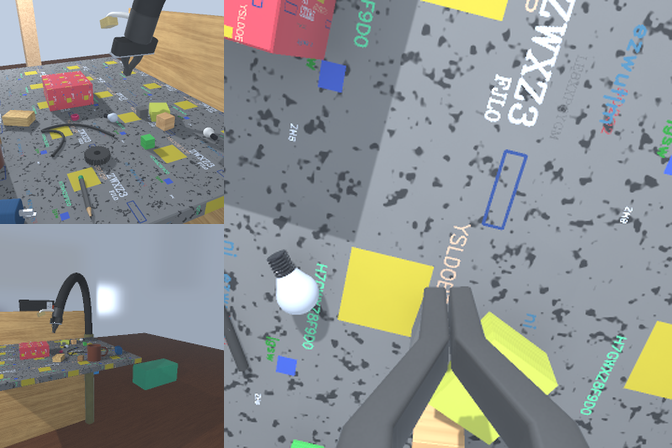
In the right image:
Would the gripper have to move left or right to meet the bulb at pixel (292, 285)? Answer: Left
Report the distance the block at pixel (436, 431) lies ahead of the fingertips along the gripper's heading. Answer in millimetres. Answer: 30 millimetres
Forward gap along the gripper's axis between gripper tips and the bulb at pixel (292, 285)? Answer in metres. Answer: 0.07 metres
